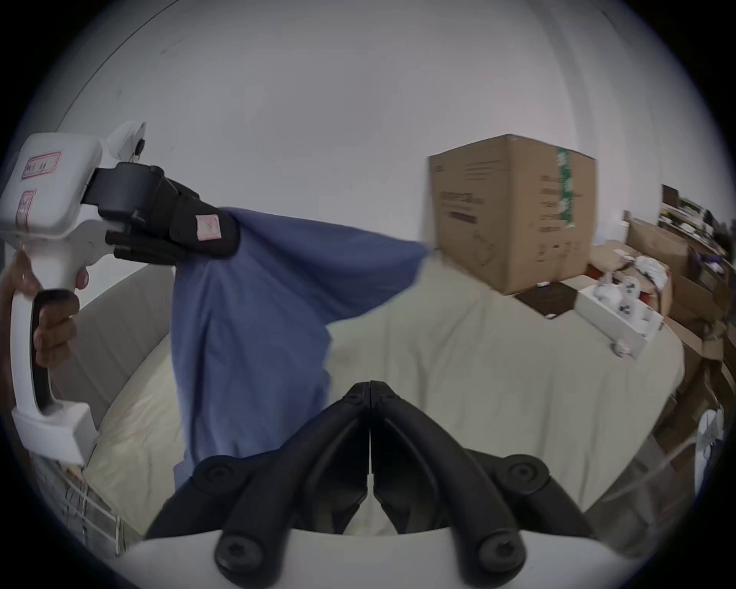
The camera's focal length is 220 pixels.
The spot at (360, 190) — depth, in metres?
0.987 metres.

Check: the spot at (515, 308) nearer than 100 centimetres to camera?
Yes.

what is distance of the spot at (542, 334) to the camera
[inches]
16.8 inches.

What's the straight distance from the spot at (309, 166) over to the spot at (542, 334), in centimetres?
111.3 centimetres.

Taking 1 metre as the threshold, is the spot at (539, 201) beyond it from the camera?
No.

